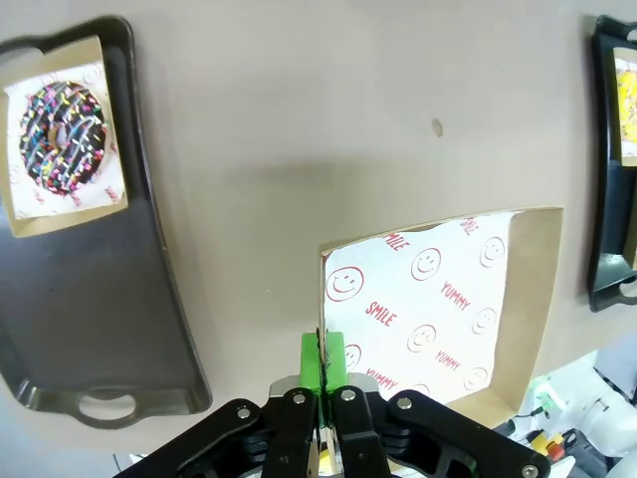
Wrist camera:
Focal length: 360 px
Query: What's the distance from my viewpoint to point (403,68)?
Result: 286mm
Query: What's the range from the camera to point (80,353)?
Result: 327mm
Query: From this vantage point, how far off is point (460,298)?
Result: 186mm
Query: How far does the camera sit from point (241,93)?
Result: 276mm
Query: what depth is point (205,166) at
Result: 292mm
Query: What's the camera's distance to point (545,291)?
Result: 174mm
Query: Depth estimate for point (447,390), please.
Result: 205mm
Query: Next, the distance between point (80,353) and point (460,298).
Result: 382mm
